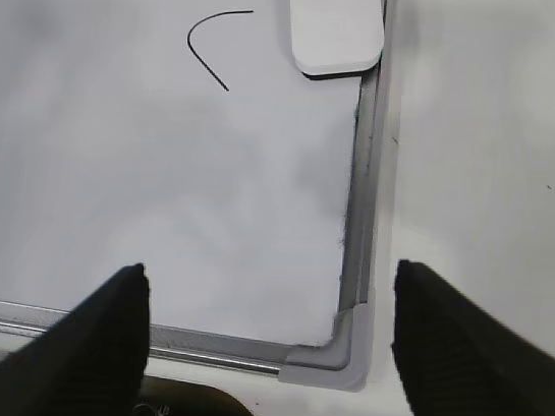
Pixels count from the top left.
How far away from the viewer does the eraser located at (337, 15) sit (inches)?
13.2 inches from the camera.
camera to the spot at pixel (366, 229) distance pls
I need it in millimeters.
Somewhere near 315 millimeters.
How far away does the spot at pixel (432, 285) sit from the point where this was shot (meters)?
Its depth is about 0.102 meters.
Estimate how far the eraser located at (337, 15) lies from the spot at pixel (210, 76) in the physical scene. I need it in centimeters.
Just about 10.0 centimeters.
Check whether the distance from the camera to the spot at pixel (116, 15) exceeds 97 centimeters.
Nope.
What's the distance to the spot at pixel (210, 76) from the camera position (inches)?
Roughly 14.3 inches.
